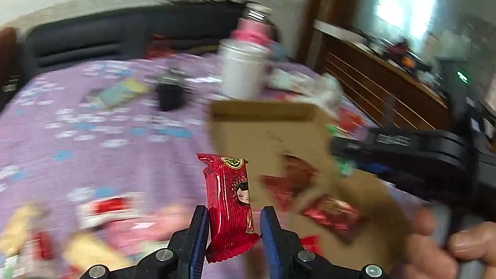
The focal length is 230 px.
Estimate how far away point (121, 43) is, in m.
1.146
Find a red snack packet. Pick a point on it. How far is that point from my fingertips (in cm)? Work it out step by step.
Where the fingertips would meet: at (232, 212), depth ≈ 13.1 cm
Red snack packet: at (233, 235), depth ≈ 11.0 cm
Ahead = object depth - fingertip depth = 11.0 - 13.1 = -2.1 cm
Right of the fingertips ≈ 0.0 cm
Down from the fingertips ≈ 0.7 cm
Total distance = sqrt(ahead^2 + right^2 + down^2) = sqrt((-2.1)^2 + 0.0^2 + 0.7^2) = 2.2 cm
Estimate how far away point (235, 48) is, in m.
0.392
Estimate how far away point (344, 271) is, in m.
0.070
